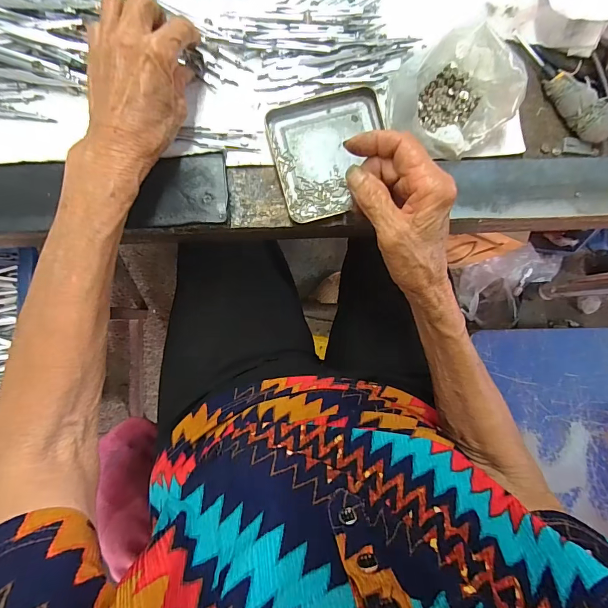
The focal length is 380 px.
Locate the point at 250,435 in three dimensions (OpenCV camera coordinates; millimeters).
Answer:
(-44, 109, 310)

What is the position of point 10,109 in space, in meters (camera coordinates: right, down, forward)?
(-0.233, -0.155, 0.298)

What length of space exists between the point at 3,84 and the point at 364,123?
0.956ft

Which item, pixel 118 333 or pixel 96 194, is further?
pixel 118 333

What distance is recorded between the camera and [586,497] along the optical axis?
90.5cm

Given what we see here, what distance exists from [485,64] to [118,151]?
0.981 ft

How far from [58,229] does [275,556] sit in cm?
24.5

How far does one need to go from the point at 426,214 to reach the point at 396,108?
0.378 feet

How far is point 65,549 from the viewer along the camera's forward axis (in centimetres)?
18.4

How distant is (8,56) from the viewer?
0.961 feet

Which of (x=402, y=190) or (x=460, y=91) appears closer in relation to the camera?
(x=402, y=190)

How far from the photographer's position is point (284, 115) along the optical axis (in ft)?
1.03

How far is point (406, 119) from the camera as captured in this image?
0.30 m

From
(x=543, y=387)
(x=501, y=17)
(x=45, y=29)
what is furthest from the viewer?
(x=543, y=387)

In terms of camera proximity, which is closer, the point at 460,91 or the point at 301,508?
the point at 301,508

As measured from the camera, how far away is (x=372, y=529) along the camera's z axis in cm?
23.5

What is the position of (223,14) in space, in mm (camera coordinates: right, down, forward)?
(-68, -243, 316)

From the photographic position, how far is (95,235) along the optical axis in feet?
0.80

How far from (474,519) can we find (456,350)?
112 mm

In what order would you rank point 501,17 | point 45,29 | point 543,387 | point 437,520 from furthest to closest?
point 543,387, point 501,17, point 45,29, point 437,520

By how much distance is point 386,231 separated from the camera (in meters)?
0.24

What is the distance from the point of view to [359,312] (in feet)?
1.54

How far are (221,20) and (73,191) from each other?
0.644 ft
